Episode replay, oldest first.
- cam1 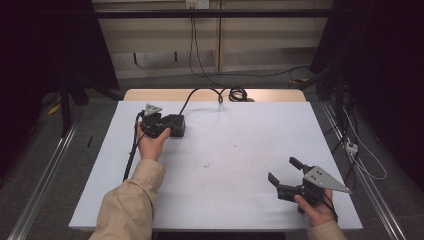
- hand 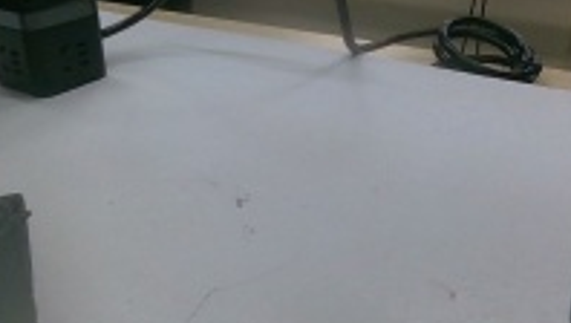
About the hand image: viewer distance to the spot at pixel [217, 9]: 189.0 cm.
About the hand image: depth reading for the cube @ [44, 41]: 38.9 cm.
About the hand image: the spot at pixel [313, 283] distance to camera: 23.3 cm.
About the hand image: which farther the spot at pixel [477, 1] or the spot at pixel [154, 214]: The spot at pixel [477, 1].
